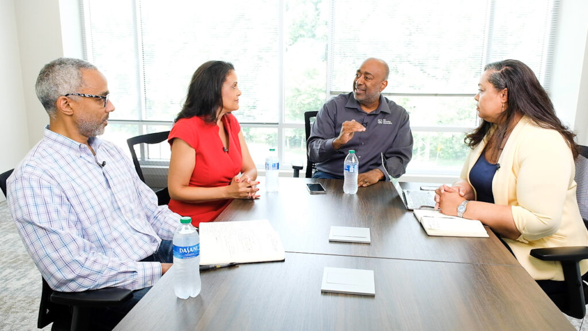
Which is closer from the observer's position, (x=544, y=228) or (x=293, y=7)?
(x=544, y=228)

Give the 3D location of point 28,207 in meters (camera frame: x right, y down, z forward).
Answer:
(-0.86, 0.13, 1.30)

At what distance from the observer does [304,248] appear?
4.75ft

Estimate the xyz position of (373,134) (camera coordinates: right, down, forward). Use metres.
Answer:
(0.59, -0.23, 2.97)

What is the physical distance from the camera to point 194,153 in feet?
7.01

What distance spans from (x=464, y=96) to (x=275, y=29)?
2.18m

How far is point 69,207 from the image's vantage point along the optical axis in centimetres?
143

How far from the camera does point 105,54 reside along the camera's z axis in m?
4.74

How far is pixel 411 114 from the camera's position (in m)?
4.46

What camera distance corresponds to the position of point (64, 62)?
5.20ft

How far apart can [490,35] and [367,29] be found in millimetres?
1275

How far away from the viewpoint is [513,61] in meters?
1.88

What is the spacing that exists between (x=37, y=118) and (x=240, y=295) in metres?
4.70

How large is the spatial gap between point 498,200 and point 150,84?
160 inches

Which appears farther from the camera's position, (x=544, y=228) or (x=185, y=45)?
(x=185, y=45)

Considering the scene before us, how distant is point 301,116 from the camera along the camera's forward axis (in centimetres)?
464

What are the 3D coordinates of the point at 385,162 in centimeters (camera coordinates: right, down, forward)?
(64, -2, 282)

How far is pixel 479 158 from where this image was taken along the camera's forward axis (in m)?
2.07

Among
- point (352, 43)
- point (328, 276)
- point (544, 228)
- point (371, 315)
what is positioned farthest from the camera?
point (352, 43)

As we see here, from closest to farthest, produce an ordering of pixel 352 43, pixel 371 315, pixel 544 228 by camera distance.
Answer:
pixel 371 315 → pixel 544 228 → pixel 352 43

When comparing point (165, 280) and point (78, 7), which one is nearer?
point (165, 280)

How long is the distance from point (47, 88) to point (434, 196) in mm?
1776

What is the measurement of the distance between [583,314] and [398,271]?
0.96 meters
